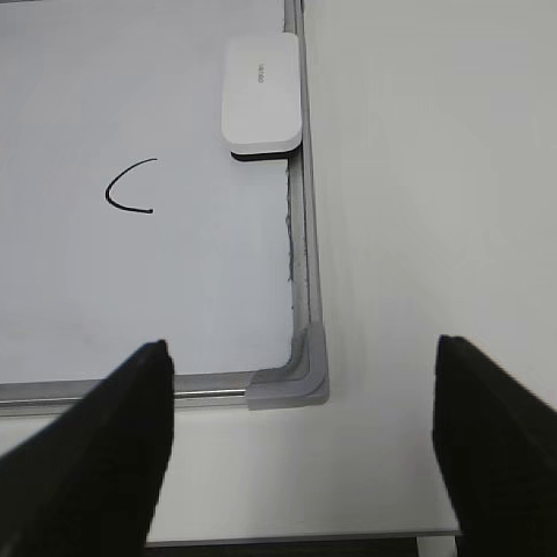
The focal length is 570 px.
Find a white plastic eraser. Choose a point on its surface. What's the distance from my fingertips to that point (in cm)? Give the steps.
Where the fingertips would meet: pixel (301, 376), depth: about 12.1 cm
White plastic eraser: pixel (261, 103), depth: about 44.1 cm
Forward = object depth - fingertip depth = 44.1 - 12.1 = 32.0 cm
Right of the fingertips: about -3.4 cm
Down from the fingertips: about -14.4 cm
Straight-line distance = sqrt(forward^2 + right^2 + down^2) = sqrt(32.0^2 + (-3.4)^2 + (-14.4)^2) = 35.3 cm
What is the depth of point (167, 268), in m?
0.39
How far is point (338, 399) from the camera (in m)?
0.34
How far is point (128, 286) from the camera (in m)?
0.38
